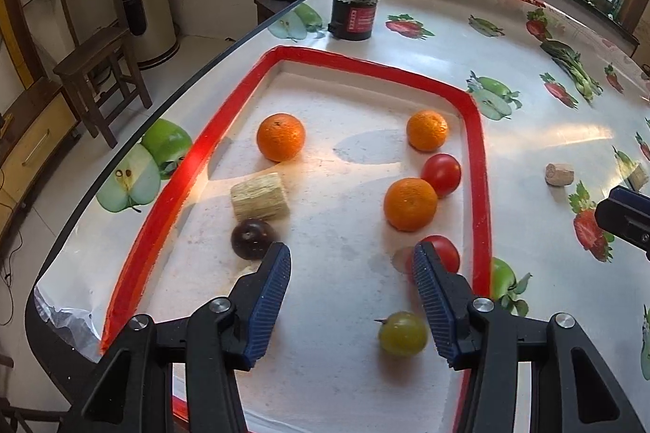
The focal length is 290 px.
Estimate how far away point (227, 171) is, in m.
0.20
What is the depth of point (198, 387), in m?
0.04
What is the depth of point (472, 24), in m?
0.46
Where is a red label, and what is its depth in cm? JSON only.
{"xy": [361, 18], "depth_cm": 32.7}
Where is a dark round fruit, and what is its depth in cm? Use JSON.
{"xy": [254, 235], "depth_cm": 15.6}
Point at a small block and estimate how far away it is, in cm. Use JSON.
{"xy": [558, 173], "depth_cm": 23.0}
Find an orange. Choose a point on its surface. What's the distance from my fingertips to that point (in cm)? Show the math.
Where the fingertips would meet: pixel (350, 249), depth ~ 13.1 cm
Orange: pixel (411, 199), depth ~ 17.8 cm
Ahead = object depth - fingertip depth = 17.8 - 13.1 = 4.7 cm
Right of the fingertips ~ 3.8 cm
Down from the fingertips ~ -1.9 cm
Straight-line distance = sqrt(ahead**2 + right**2 + down**2) = sqrt(4.7**2 + 3.8**2 + (-1.9)**2) = 6.3 cm
